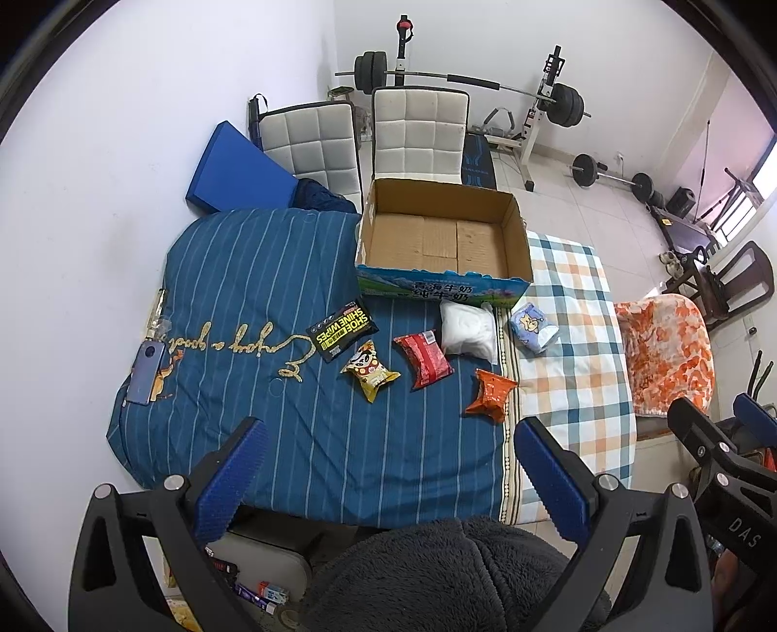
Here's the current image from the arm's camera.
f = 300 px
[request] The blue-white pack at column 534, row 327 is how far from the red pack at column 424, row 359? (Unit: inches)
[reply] 9.4 inches
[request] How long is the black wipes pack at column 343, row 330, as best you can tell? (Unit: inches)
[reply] 5.0 inches
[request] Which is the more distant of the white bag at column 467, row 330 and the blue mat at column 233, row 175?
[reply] the blue mat
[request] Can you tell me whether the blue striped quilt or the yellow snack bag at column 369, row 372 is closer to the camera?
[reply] the yellow snack bag
